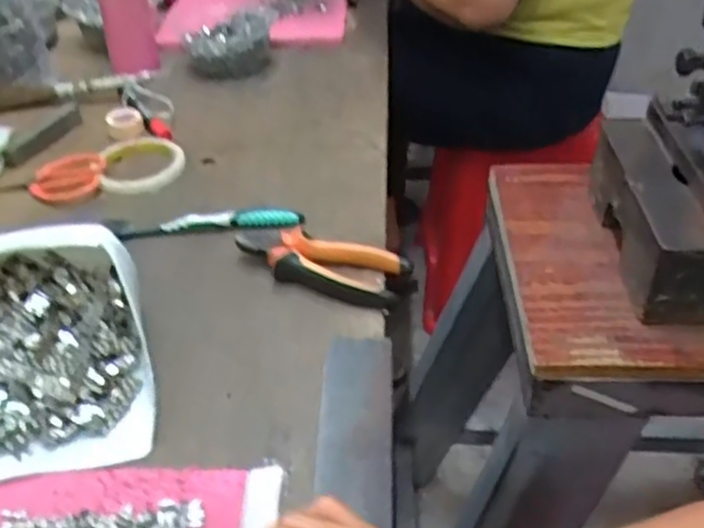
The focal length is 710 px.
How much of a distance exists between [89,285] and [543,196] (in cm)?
47.0

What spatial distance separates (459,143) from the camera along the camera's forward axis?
4.541 ft

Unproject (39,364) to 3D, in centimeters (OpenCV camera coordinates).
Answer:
(-21.4, 6.9, 48.2)

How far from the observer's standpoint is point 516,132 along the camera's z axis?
1.365m

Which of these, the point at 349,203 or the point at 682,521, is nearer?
the point at 682,521

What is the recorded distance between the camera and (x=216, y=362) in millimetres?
516

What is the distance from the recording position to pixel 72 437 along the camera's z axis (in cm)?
47.1

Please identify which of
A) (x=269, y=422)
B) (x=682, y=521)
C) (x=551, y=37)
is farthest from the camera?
(x=551, y=37)

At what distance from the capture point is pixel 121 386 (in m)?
0.501

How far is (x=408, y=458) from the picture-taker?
1.146 m

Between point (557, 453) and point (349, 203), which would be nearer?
point (557, 453)

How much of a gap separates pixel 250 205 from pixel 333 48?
33.6 centimetres

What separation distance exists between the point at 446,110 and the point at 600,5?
0.307m

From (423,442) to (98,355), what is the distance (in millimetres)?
735

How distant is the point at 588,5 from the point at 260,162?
2.235ft

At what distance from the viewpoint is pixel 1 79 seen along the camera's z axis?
874mm

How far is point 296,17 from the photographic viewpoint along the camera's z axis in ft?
3.478

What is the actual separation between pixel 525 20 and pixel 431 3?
163 millimetres

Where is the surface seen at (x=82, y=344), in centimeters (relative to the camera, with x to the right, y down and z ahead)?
(-19.2, 5.8, 50.3)

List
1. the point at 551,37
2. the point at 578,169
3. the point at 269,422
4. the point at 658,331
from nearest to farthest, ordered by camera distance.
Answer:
1. the point at 269,422
2. the point at 658,331
3. the point at 578,169
4. the point at 551,37

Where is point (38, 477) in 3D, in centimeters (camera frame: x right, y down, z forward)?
(-20.0, 13.6, 45.0)

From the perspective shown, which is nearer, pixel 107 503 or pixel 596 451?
pixel 107 503

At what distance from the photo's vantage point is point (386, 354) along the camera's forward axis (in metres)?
0.523
